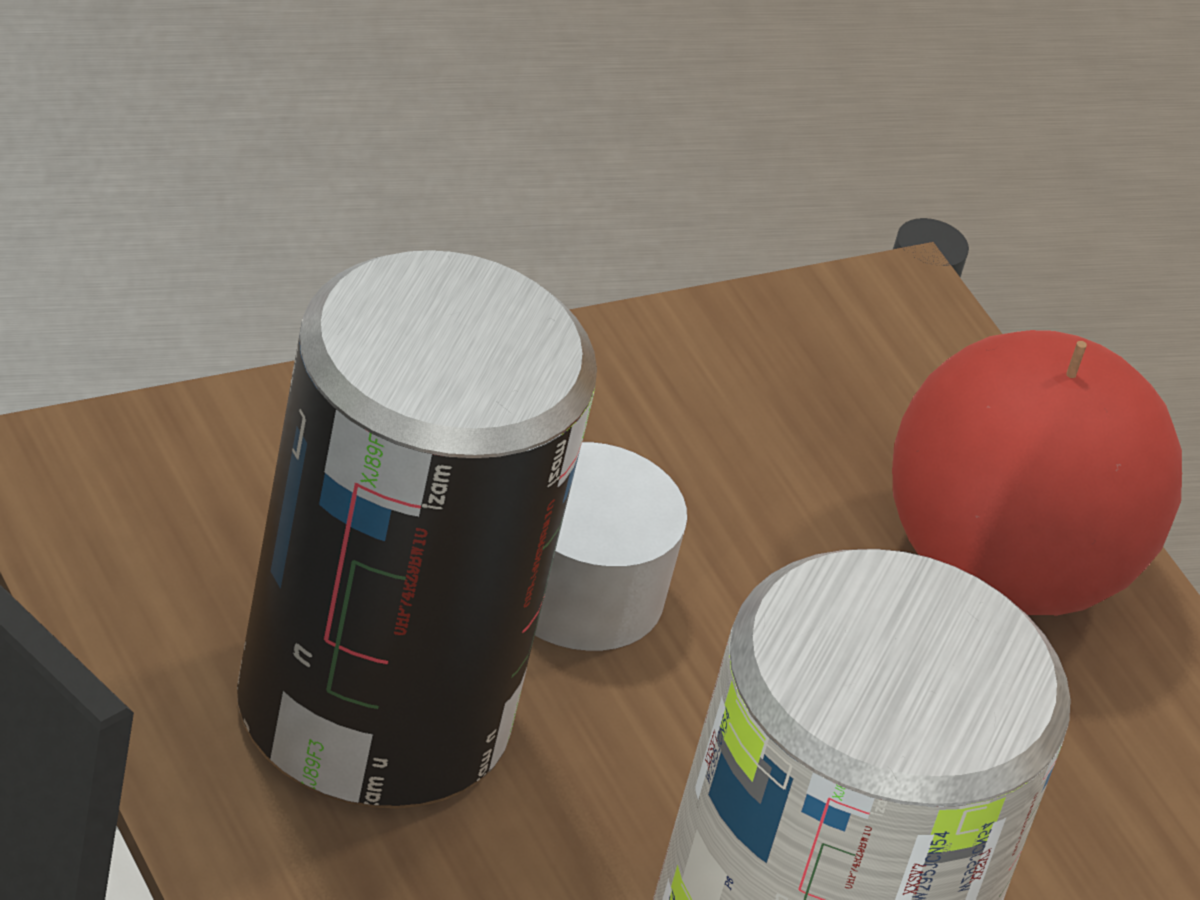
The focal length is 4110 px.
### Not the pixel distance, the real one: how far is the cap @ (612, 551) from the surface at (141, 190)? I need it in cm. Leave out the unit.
174.2

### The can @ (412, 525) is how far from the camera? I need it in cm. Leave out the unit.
89.3

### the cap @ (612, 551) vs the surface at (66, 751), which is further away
cap @ (612, 551)

